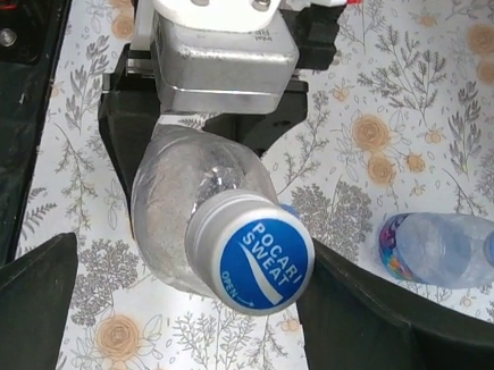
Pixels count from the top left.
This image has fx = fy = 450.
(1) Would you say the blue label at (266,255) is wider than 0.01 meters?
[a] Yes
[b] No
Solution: a
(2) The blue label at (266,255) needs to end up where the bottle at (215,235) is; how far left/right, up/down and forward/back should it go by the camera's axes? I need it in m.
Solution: Left 0.013 meters, up 0.005 meters, forward 0.001 meters
